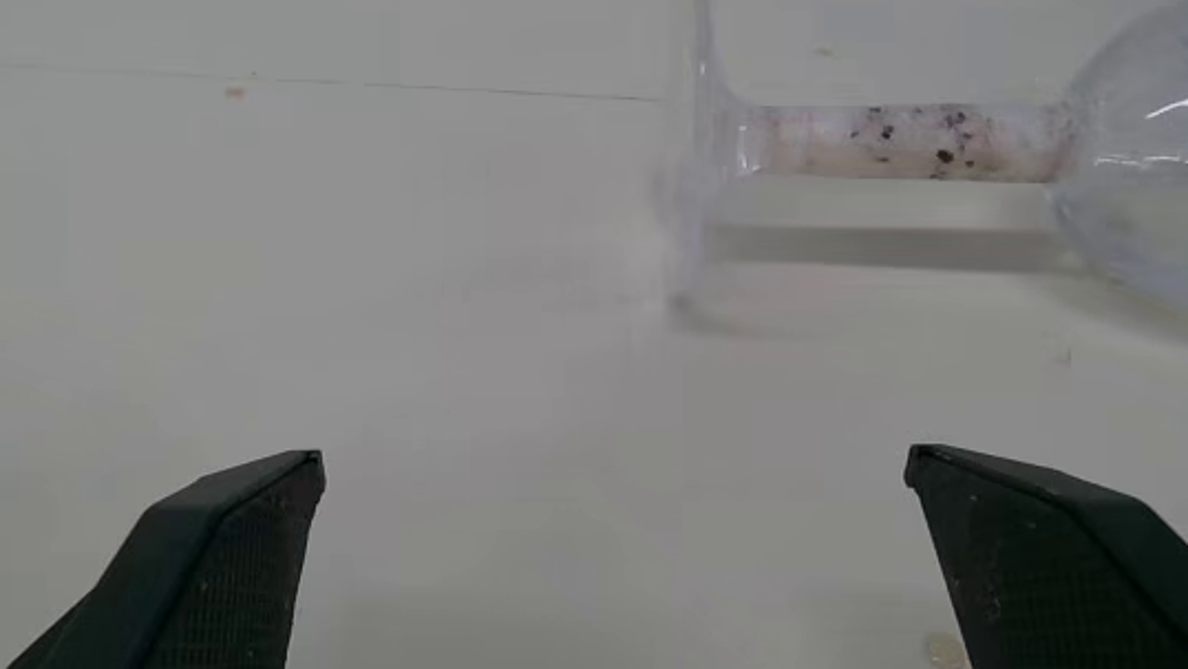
1. depth from camera for the stem
Answer in meters.
0.188 meters.
2. longest dimension the stem
Answer in meters.
0.067 meters.
3. Could you tell me whether the stem would fit into a gap 0.04 meters wide?
Yes.
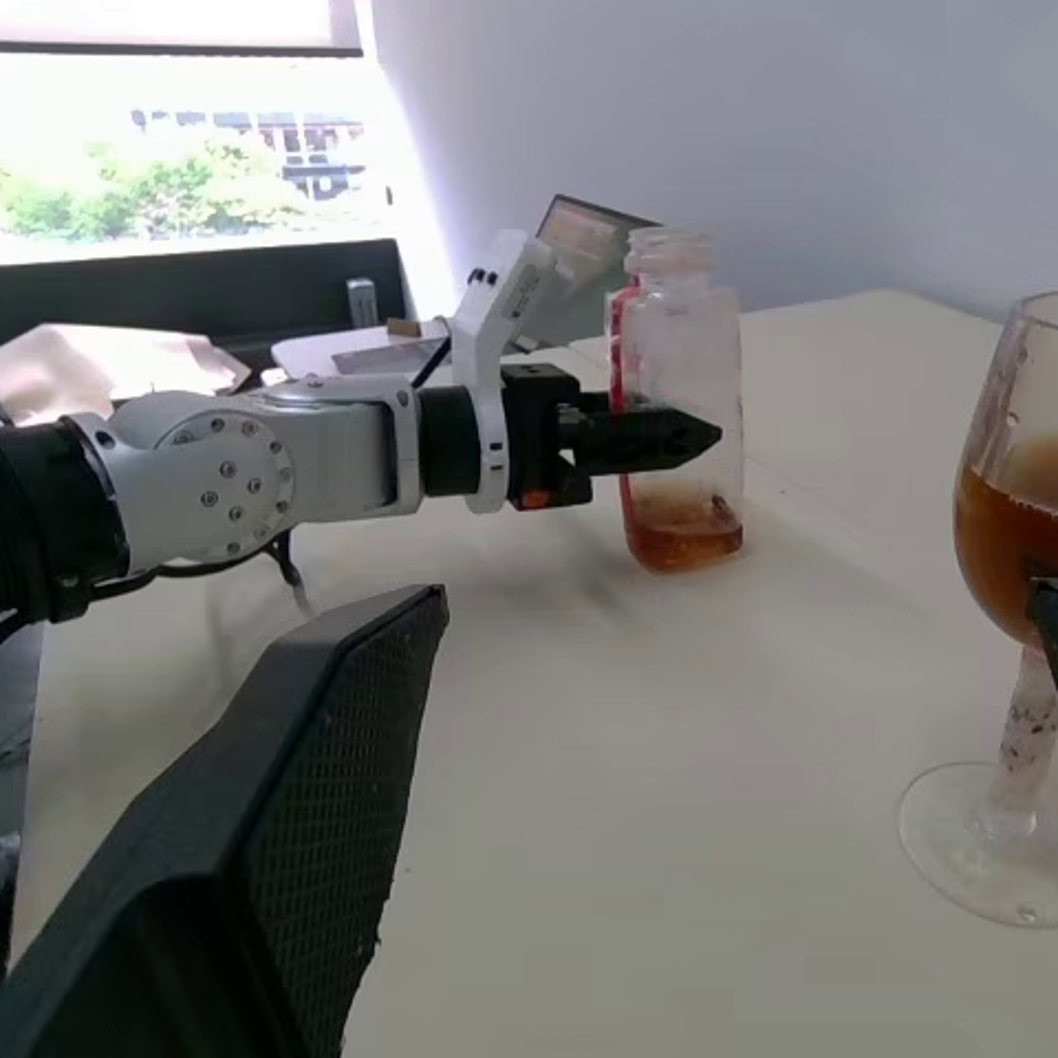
4. depth from camera for the stem
Answer in meters.
0.256 meters.
5. Could you tell me whether the drink at (679,530) would fit into a gap 0.027 meters wide?
No.
